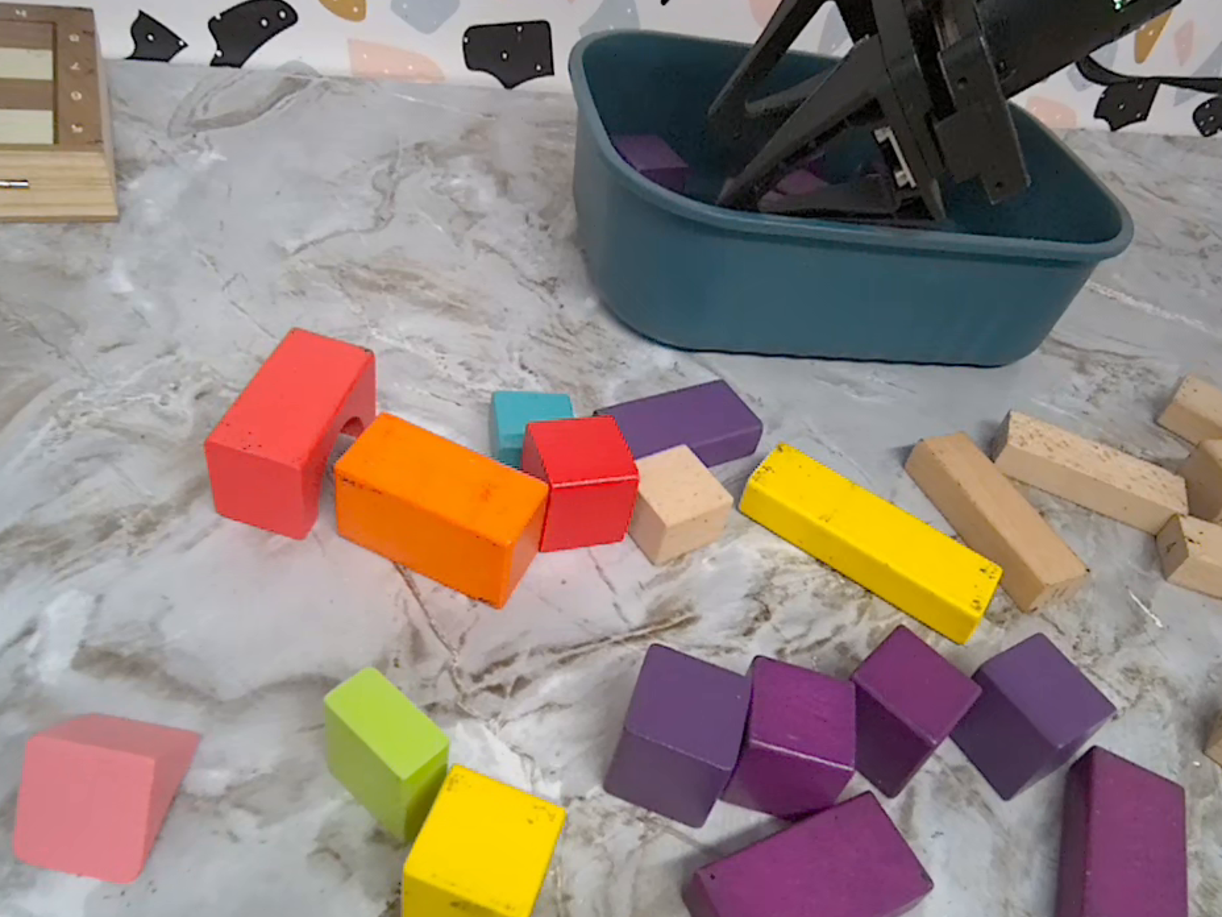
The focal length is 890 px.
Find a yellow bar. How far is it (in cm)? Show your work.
Location: (850, 526)
Opposite edges: (757, 470), (985, 610)
Size in pixels = sqrt((985 - 757)^2 + (610 - 470)^2) = 268 px
Actual size ≈ 8.9 cm
Distance from the camera = focal length * actual size / size in pixels = 890 * 8.9 / 268 = 29.6 cm
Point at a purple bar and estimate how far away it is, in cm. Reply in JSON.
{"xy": [832, 878], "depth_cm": 22.5}
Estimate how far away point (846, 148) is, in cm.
35.0
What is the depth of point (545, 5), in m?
0.534
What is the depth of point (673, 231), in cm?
33.7
